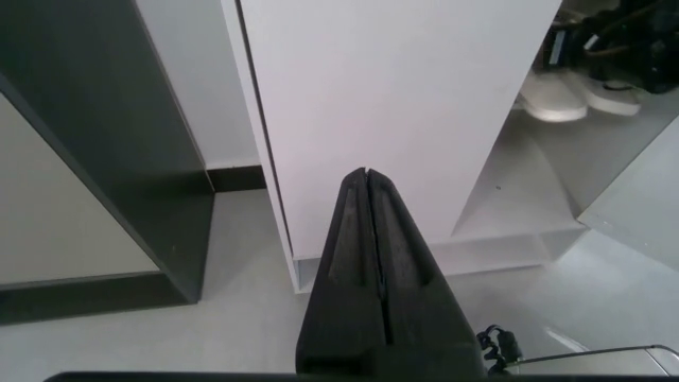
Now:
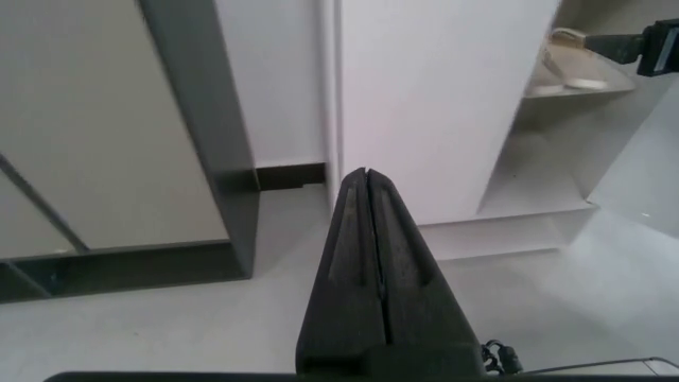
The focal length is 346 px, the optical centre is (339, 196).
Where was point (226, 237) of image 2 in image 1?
[155, 267]
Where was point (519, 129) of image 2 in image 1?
[509, 129]
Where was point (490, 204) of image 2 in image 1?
[469, 223]
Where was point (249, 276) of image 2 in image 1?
[196, 299]
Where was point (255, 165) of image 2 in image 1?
[205, 166]
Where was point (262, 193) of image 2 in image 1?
[217, 195]
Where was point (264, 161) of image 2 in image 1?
[215, 162]
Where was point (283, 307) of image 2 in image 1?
[232, 335]
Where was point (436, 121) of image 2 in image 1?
[395, 145]
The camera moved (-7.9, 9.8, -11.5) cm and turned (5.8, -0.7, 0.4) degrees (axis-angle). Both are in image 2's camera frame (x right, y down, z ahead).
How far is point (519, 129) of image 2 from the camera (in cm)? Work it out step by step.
Same point in image 1: (509, 129)
Lens distortion: small
Corrected for the turn = (509, 129) rotated by (-5.8, 0.7, -0.4) degrees = (511, 163)
Disparity in y = 163 − 129 = 34 px
Pixels from centre = 163 − 196 = -33 px
Depth = (focal length × move down − pixels from centre × move ahead) ÷ disparity = (346 × 9.8 − (-33) × (-11.5)) ÷ 34 = (3390.8 − 379.5) ÷ 34 = 3011.3 ÷ 34 = 88.6 cm
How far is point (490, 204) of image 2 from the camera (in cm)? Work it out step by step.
Same point in image 1: (469, 223)
Lens distortion: small
Corrected for the turn = (469, 223) rotated by (-5.8, 0.7, -0.4) degrees = (476, 258)
Disparity in y = 258 − 204 = 54 px
Pixels from centre = 258 − 196 = 62 px
Depth = (focal length × move down − pixels from centre × move ahead) ÷ disparity = (346 × 9.8 − 62 × (-11.5)) ÷ 54 = (3390.8 − (-713)) ÷ 54 = 4103.8 ÷ 54 = 76.0 cm
